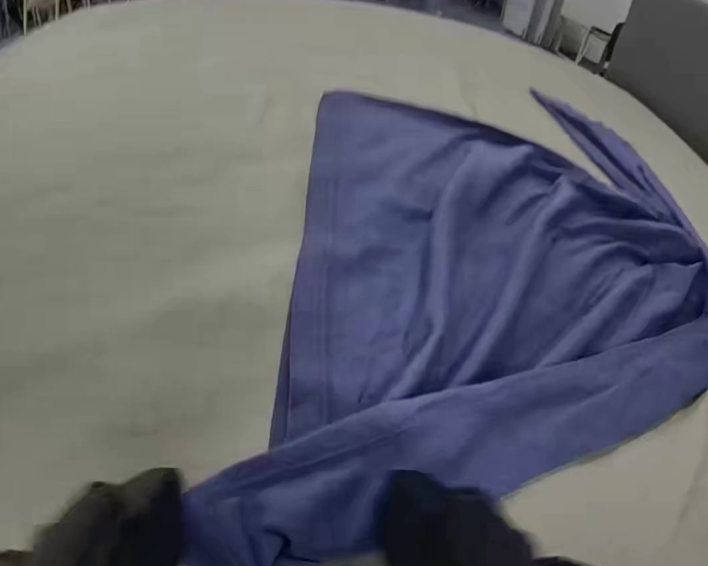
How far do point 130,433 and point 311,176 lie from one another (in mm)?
191

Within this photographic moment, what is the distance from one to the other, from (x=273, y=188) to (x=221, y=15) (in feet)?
2.190

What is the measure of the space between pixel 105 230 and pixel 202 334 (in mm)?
99

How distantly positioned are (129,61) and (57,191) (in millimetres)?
320

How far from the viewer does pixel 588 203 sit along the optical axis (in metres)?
0.290

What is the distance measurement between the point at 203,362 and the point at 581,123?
57.6 cm

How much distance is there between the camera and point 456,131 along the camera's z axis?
1.034 ft

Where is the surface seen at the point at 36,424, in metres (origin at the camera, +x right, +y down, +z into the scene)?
(-0.130, 0.058, 0.110)

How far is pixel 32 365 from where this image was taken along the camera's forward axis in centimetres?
12.5

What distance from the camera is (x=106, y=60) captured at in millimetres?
398

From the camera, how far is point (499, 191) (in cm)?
27.9

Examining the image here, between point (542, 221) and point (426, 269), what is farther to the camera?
point (542, 221)

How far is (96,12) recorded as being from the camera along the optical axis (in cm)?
72.4

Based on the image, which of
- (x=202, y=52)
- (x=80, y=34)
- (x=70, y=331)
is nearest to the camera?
(x=70, y=331)

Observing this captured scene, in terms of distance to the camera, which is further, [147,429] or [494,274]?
[494,274]

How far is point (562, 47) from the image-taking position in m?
5.778

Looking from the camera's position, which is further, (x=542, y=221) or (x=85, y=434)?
(x=542, y=221)

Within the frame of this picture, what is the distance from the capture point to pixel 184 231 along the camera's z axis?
0.639ft

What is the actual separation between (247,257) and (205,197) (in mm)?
60

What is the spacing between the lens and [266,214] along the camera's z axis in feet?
0.706

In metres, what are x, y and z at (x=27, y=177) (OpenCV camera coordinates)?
(-0.245, -0.090, 0.208)

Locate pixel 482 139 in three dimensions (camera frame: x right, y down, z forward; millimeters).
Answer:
(119, -130, 320)

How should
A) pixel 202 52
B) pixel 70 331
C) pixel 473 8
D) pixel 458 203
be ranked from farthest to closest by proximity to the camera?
pixel 473 8
pixel 202 52
pixel 458 203
pixel 70 331
